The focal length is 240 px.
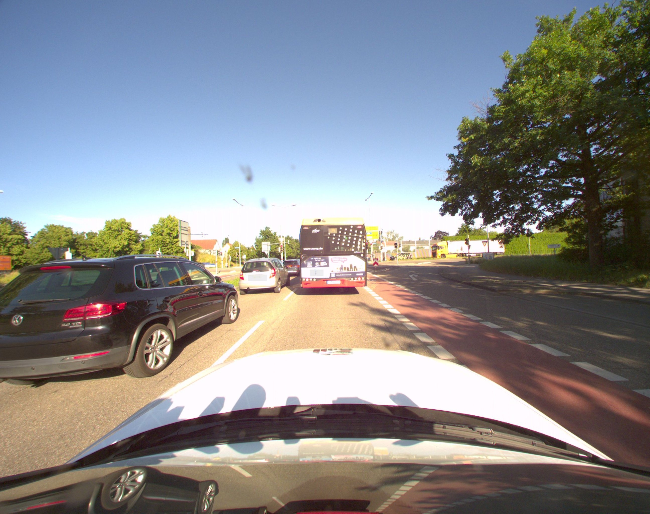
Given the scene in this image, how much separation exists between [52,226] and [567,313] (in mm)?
85028

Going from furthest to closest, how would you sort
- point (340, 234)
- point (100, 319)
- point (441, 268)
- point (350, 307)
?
point (441, 268)
point (340, 234)
point (350, 307)
point (100, 319)

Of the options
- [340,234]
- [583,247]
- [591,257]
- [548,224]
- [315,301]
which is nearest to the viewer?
[315,301]

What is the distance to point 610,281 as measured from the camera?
9.64 metres

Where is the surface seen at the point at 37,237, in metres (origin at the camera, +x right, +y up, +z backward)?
(-64.99, 4.07, -54.08)

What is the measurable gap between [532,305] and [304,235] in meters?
7.61

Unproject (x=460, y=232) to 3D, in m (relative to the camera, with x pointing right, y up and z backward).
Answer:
(37.87, 6.70, -70.60)

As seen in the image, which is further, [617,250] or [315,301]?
[617,250]

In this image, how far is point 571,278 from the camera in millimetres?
11274

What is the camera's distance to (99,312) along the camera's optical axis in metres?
2.83

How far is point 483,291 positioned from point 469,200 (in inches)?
260

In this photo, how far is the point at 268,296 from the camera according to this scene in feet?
32.8

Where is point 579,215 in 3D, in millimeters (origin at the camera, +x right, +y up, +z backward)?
(16316, 2554, -15875)

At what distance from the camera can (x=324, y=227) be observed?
9.18m

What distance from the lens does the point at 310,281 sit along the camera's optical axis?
924 cm

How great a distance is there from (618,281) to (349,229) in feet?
34.1

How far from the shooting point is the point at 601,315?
595cm

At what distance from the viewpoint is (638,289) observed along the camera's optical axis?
8095mm

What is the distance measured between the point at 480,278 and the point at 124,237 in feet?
224

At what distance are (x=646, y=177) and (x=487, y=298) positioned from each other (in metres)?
15.0

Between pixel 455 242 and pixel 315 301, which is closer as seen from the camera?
pixel 315 301

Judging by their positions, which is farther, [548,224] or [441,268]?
[441,268]

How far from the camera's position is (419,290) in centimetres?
1058
